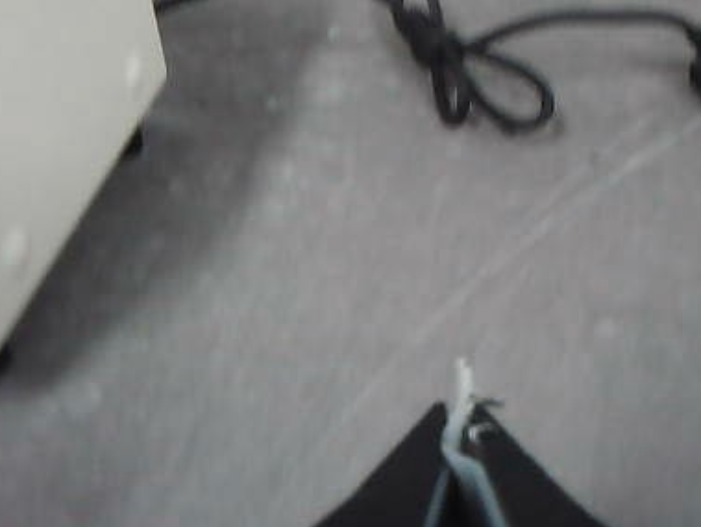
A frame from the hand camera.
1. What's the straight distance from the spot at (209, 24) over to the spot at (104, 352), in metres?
0.257
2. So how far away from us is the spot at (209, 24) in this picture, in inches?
21.4
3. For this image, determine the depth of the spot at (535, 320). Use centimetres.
38.0
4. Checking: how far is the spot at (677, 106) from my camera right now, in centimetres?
49.7
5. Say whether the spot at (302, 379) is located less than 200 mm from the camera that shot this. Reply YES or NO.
NO
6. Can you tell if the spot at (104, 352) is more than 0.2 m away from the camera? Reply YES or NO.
YES
